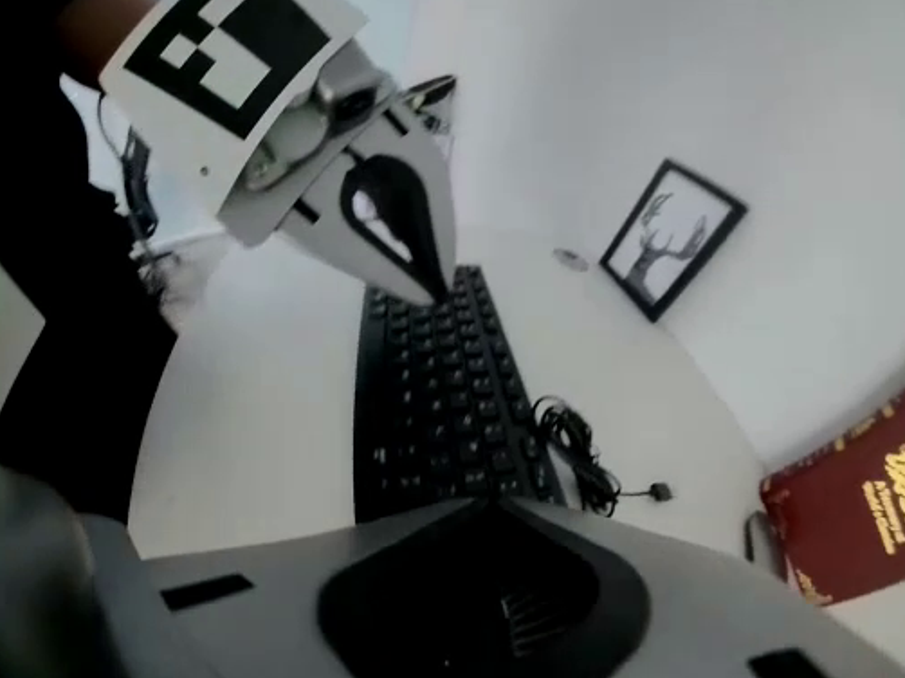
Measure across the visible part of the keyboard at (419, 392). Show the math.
Physical span ≈ 11.9 cm
Edge pixels: (355, 399), (522, 382)
Span in pixels = √((522 − 355)² + (399 − 382)²) = 168 px
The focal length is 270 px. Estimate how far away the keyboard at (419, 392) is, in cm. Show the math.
Depth = focal length × physical span ÷ span in pixels = 270 × 11.9 ÷ 168 = 19.1 cm
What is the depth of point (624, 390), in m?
0.27
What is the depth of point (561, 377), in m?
0.26
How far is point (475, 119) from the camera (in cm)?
88.2
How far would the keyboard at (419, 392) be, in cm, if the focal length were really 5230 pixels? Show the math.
Depth = focal length × physical span ÷ span in pixels = 5230 × 11.9 ÷ 168 = 370.5 cm
